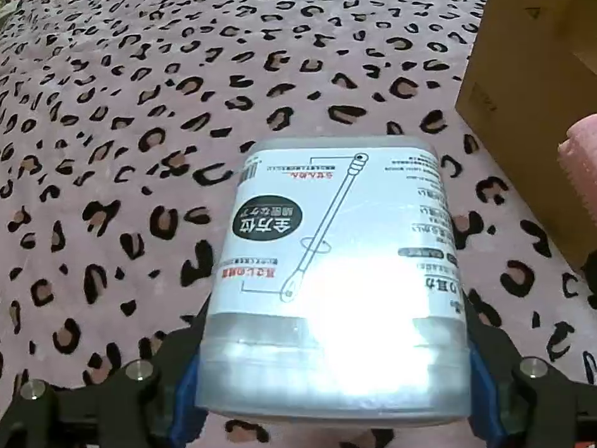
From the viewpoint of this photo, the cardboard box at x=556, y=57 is 10 inches away.
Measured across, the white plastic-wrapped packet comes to 2 inches.
